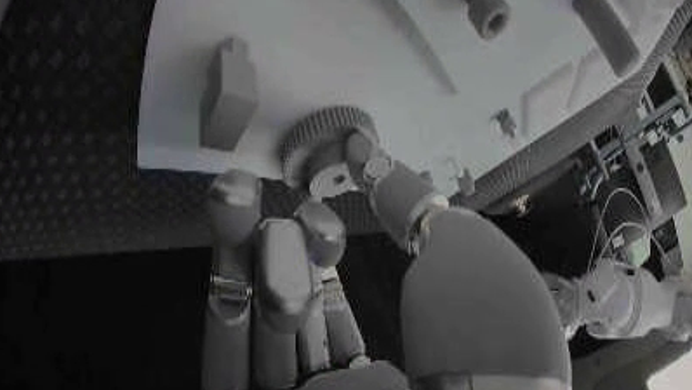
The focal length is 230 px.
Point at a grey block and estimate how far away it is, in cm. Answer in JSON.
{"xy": [225, 93], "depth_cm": 5.4}
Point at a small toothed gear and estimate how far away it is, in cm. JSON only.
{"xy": [317, 136], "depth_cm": 11.2}
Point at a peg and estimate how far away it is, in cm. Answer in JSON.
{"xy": [484, 6], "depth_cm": 5.8}
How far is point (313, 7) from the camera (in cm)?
6.8
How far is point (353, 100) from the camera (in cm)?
11.7
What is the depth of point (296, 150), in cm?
11.4
